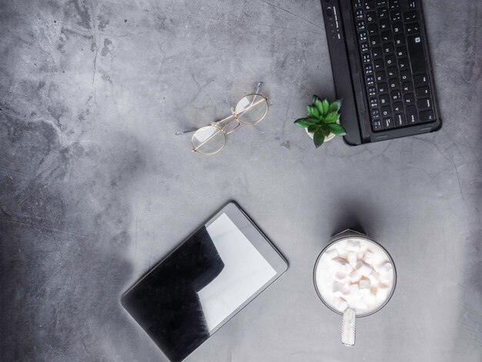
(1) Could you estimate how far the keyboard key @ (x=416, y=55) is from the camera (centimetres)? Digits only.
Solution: 72.4
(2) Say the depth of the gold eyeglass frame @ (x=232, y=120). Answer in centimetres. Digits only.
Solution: 78.0
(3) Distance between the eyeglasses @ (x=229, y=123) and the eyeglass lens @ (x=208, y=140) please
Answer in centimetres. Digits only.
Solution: 4.0
